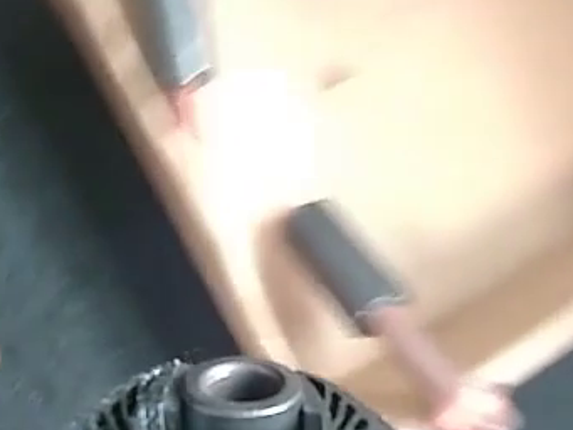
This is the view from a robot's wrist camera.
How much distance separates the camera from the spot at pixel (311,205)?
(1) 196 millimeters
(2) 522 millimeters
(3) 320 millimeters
(1)
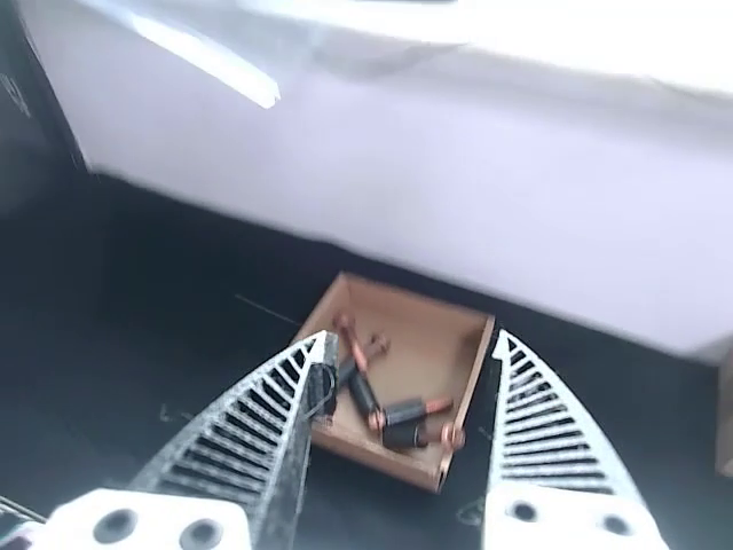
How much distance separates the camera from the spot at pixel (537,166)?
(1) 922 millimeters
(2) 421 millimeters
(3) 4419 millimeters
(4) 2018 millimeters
(2)
